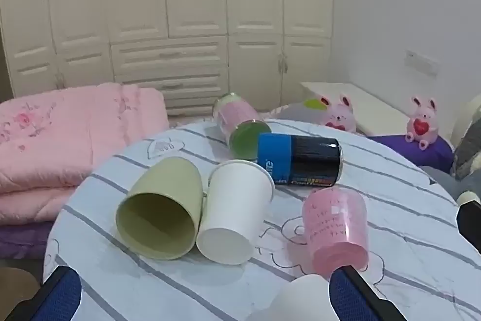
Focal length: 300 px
After a quarter turn to the left, which edge would the green cup at (x=159, y=216) be closer to, the top or bottom? Bottom.
With columns numbered from the right edge, is the column shift that would bring the green cup at (x=159, y=216) to the centre positive or negative? Negative.
An instruction says 'move ___ from the white paper cup at (x=240, y=192) to reach the pink cup at (x=336, y=211)' in the camera's view. Which word would make it wrong, left or right? Left.
In a horizontally flipped copy of this image, which side of the white paper cup at (x=240, y=192) would the pink cup at (x=336, y=211) be on, right or left? Left.
